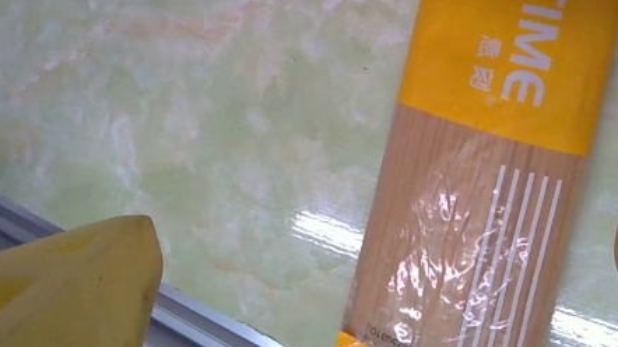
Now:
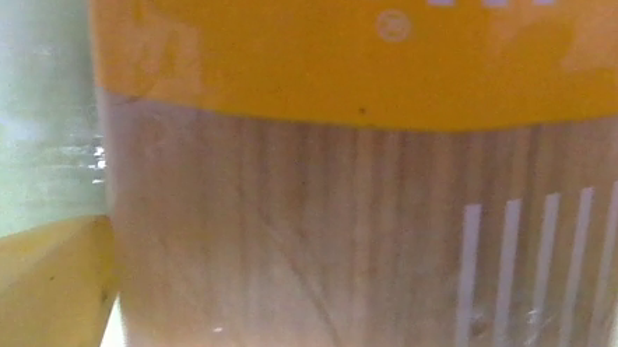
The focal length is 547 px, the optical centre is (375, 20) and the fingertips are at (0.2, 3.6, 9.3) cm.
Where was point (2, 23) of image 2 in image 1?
[366, 77]
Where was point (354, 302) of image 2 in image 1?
[459, 191]
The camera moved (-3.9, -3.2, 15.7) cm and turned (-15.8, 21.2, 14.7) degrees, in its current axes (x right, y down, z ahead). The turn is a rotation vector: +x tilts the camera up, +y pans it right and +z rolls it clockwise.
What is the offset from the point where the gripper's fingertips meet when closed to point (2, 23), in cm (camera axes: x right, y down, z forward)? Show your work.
Same point in image 1: (366, 77)
Lens distortion: small
Corrected for the turn = (366, 77) rotated by (15.8, -21.2, -14.7) degrees = (149, -48)
Parallax in x = 149 - 2 = 147 px
Pixels from centre = 149 - 375 = -226 px
Depth = (focal length * move right - pixels from centre * move ahead) / parallax = (547 * (-3.9) - (-226) * 15.7) / 147 = (-2133.3 - (-3548.2)) / 147 = 1414.9 / 147 = 9.6 cm
Right of the camera = (x - centre x) * depth / focal length = (2 - 375) * 9.6 / 547 = -6.5 cm
Down from the camera = (y - centre y) * depth / focal length = (23 - 20) * 9.6 / 547 = 0.1 cm
From the fingertips = (right, down, depth) - fingertips = (-6.5, 0.1, 9.6) - (0.2, 3.6, 9.3) = (-6.7, -3.5, 0.3) cm
Between the fingers? no
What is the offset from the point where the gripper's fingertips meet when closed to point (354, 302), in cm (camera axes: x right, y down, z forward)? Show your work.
Same point in image 1: (459, 191)
Lens distortion: small
Corrected for the turn = (459, 191) rotated by (15.8, -21.2, -14.7) degrees = (276, 35)
Parallax in y = 35 - 302 = -267 px
Pixels from centre = 35 - 20 = 15 px
Depth = (focal length * move down - pixels from centre * move ahead) / parallax = (547 * (-3.2) - 15 * 15.7) / (-267) = (-1750.4 - 235.5) / (-267) = -1985.9 / (-267) = 7.4 cm
Right of the camera = (x - centre x) * depth / focal length = (354 - 375) * 7.4 / 547 = -0.3 cm
Down from the camera = (y - centre y) * depth / focal length = (302 - 20) * 7.4 / 547 = 3.8 cm
From the fingertips = (right, down, depth) - fingertips = (-0.3, 3.8, 7.4) - (0.2, 3.6, 9.3) = (-0.5, 0.2, -1.9) cm
Between the fingers? yes
